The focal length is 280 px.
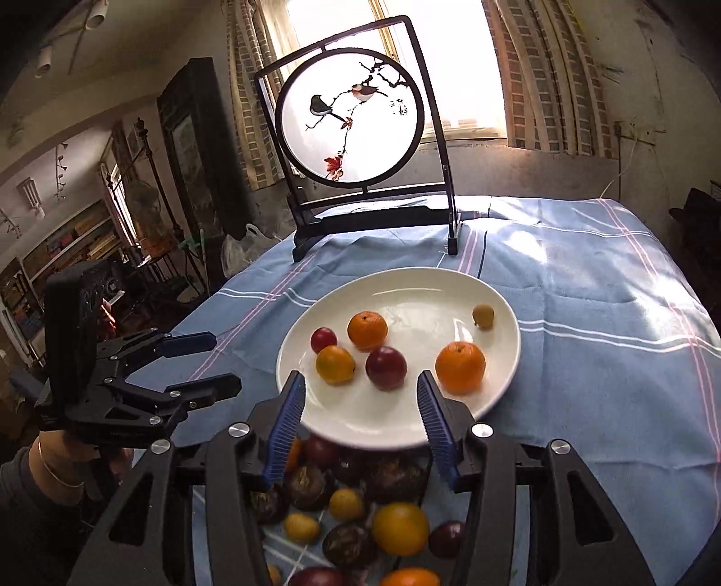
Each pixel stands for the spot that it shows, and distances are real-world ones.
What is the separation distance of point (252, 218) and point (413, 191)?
1.45 m

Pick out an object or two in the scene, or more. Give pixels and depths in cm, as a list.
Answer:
- round bird-painting screen (352, 117): 44.2 cm
- white plate (418, 288): 36.3 cm
- small yellowish fruit (483, 315): 27.9 cm
- red tomato (323, 338): 30.4 cm

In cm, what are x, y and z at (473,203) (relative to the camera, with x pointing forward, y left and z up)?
(60.1, -27.0, 25.0)

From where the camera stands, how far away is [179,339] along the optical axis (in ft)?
0.69

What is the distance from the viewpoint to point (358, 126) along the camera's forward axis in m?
0.45

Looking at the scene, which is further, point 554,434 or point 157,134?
point 157,134

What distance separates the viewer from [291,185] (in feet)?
1.89

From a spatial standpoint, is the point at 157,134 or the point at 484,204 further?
the point at 157,134

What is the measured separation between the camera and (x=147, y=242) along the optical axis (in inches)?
89.95

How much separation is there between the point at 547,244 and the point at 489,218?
176 mm

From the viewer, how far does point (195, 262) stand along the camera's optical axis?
6.477 feet

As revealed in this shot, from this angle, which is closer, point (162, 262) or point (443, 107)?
point (443, 107)

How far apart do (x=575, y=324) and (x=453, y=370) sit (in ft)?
0.59

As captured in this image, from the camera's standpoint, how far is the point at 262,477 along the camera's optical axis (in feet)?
0.20

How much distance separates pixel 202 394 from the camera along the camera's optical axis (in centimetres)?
14.9

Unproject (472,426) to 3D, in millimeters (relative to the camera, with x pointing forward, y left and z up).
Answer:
(75, -34, -37)

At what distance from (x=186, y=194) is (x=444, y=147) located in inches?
73.95

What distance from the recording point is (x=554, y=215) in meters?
0.49
